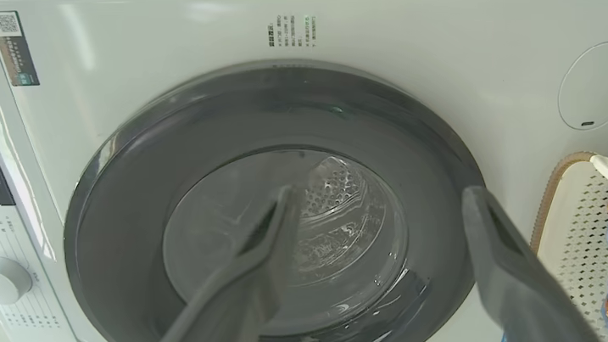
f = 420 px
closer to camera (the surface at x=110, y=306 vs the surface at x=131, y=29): surface at x=131, y=29
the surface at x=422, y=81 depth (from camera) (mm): 420
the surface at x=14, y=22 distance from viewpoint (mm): 373
